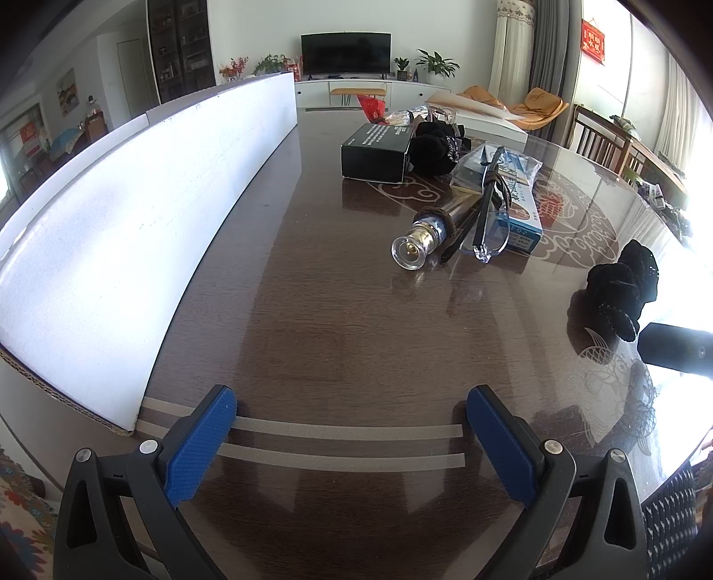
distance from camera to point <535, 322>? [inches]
Depth: 5 in.
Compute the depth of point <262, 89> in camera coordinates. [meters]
Approximately 0.22 m.
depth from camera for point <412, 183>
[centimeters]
Maybe 24 cm.
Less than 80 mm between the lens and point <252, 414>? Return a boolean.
False
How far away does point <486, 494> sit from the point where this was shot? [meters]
The camera is 0.09 m from point <486, 494>.
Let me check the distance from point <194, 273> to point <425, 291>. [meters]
That's roughly 0.15 m.
